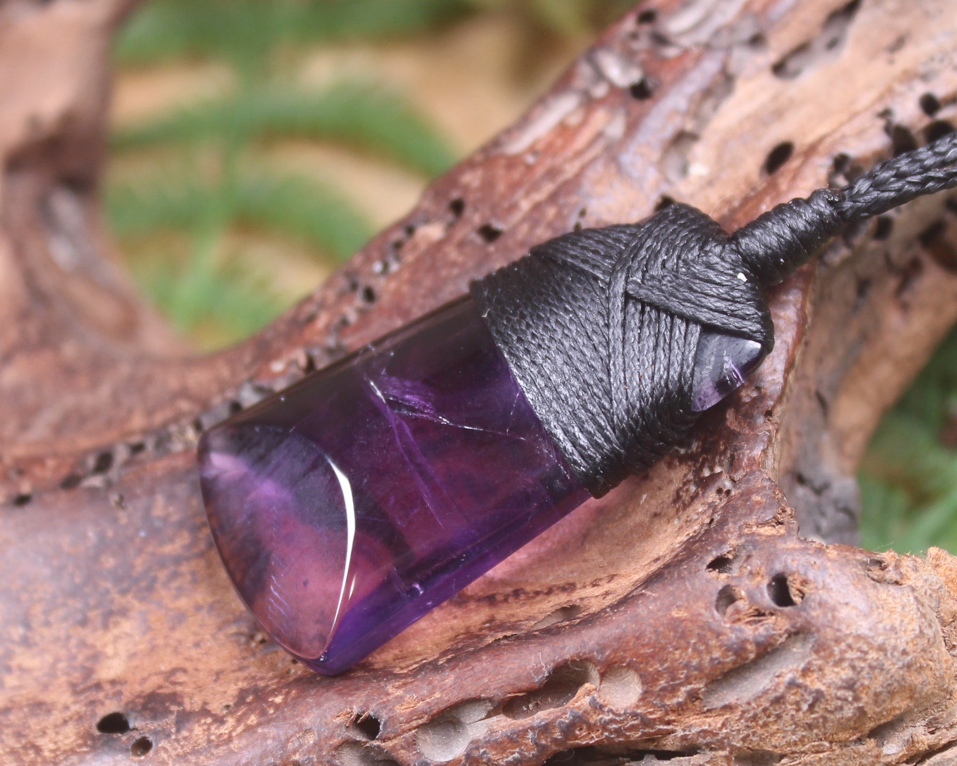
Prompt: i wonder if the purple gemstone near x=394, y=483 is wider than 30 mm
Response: No.

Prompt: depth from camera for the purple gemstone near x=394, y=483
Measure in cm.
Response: It's about 9.2 cm away.

